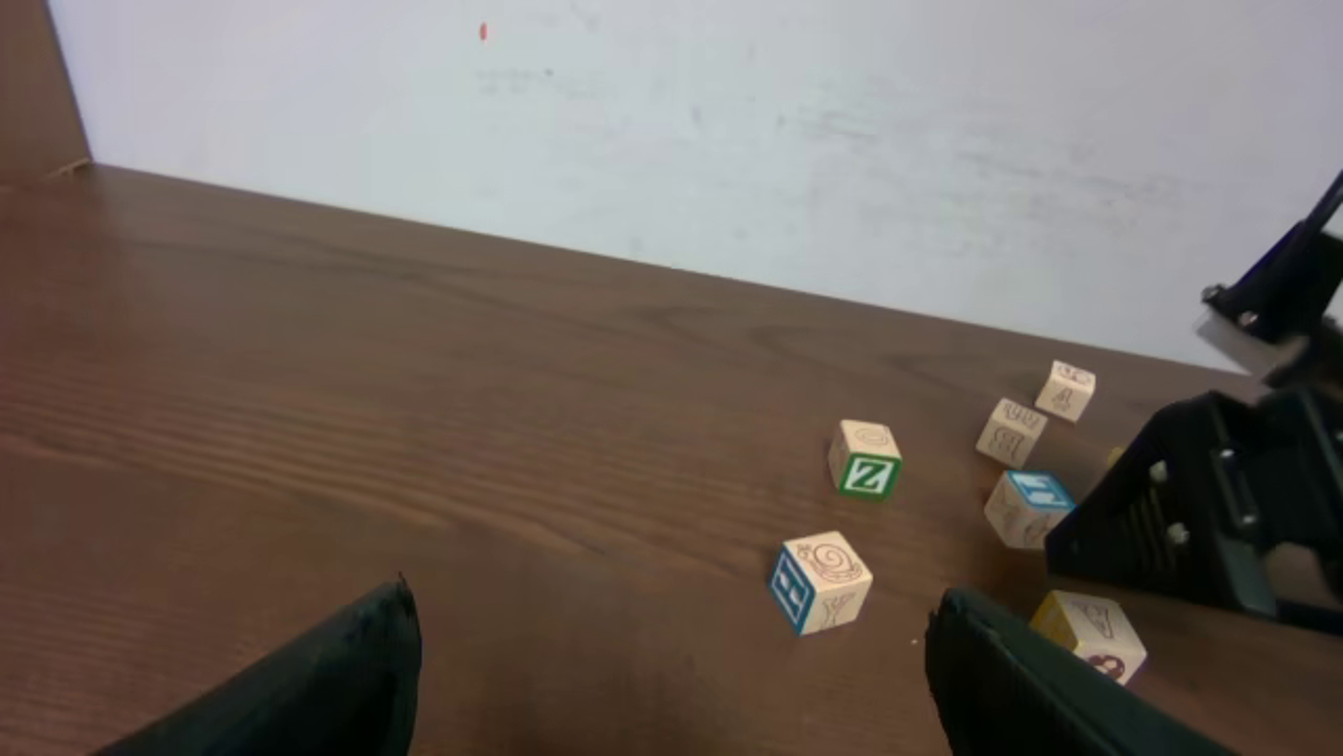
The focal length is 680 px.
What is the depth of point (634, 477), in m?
0.364
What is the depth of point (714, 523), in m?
0.345
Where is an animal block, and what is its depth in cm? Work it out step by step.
Position in the image: (1014, 429)
Edge pixels: (998, 459), (1024, 408)
Span in the image = √((1024 − 998)² + (459 − 408)²) = 57 px
Real span ≈ 3.5 cm
Depth = focal length × real span / span in the image = 680 × 3.5 / 57 = 41.8 cm
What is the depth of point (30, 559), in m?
0.264
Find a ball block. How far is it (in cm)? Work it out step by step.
Position in the image: (865, 460)
Edge pixels: (857, 496), (872, 424)
Span in the image = √((872 − 857)² + (496 − 424)²) = 74 px
Real span ≈ 4.1 cm
Depth = focal length × real span / span in the image = 680 × 4.1 / 74 = 37.7 cm
